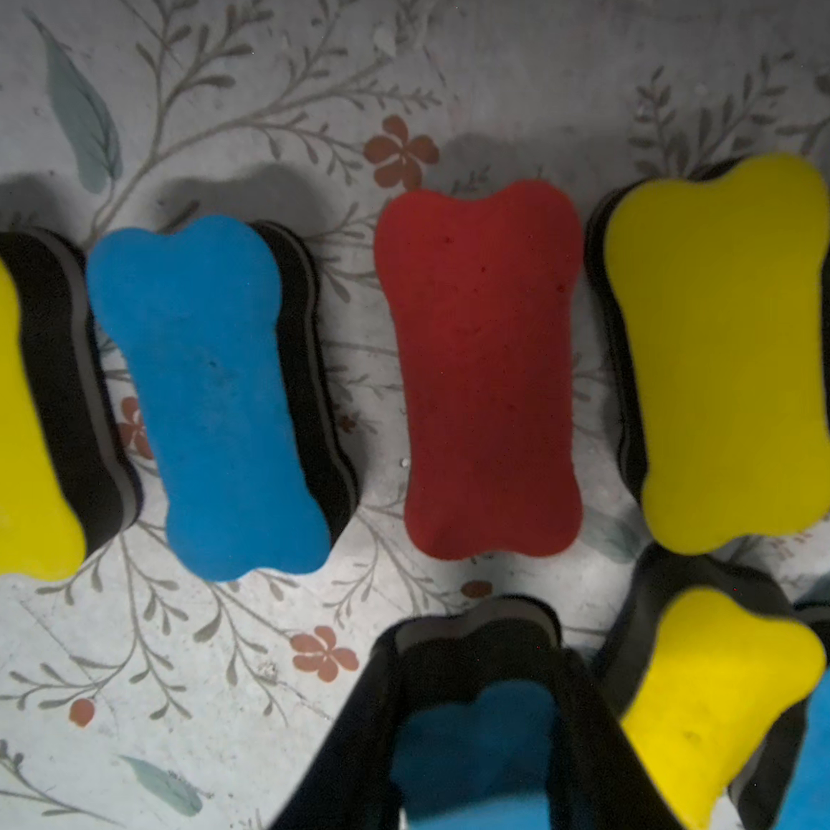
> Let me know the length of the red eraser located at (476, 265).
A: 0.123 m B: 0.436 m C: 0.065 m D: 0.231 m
C
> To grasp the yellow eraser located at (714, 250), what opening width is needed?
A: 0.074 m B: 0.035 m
B
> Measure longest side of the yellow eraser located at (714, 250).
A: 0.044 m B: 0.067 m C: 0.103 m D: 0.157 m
B
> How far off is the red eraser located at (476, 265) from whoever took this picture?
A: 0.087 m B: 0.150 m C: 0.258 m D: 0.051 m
A
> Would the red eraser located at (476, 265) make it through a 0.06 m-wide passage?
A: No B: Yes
B
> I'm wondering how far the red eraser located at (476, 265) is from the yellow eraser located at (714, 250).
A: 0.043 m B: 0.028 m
A
